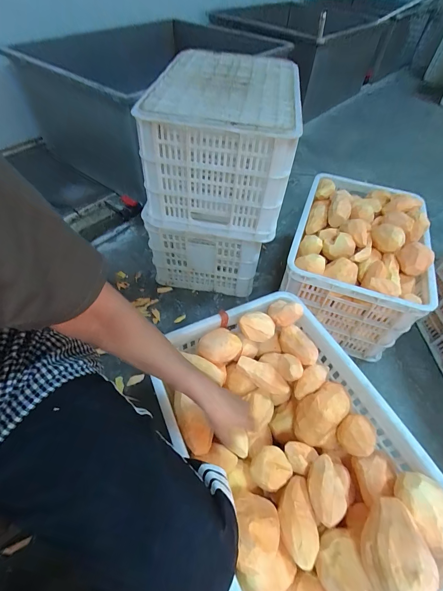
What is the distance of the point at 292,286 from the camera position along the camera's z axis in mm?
774

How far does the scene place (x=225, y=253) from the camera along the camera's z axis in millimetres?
858

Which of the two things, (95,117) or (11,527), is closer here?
(11,527)

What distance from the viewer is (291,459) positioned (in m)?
0.527

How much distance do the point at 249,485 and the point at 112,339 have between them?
37.3 centimetres

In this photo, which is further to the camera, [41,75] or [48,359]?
[41,75]

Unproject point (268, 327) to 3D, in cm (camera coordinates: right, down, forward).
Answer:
(10.0, 6.8, 60.9)

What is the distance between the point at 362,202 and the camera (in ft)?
2.912

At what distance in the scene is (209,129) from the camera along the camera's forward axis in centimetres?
57.1

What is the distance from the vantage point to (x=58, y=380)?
35.6 cm

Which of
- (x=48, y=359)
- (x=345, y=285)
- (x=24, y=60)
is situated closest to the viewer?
(x=48, y=359)

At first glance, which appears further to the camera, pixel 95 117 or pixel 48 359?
pixel 95 117

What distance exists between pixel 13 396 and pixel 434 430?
36.48 inches

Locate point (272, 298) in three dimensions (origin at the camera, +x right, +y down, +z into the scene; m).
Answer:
(0.115, 0.007, 0.648)

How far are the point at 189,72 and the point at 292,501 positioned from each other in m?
1.022

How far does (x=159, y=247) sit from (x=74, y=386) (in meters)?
0.580

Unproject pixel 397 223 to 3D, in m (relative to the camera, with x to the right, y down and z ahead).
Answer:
(0.486, -0.198, 0.792)

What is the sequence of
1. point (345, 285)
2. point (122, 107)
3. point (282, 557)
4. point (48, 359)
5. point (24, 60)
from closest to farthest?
point (48, 359) → point (282, 557) → point (345, 285) → point (122, 107) → point (24, 60)

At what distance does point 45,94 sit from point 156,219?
1030mm

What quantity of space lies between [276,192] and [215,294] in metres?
0.432

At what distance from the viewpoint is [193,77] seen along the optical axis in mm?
767

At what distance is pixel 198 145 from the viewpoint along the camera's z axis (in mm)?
608

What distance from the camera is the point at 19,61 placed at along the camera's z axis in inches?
47.78
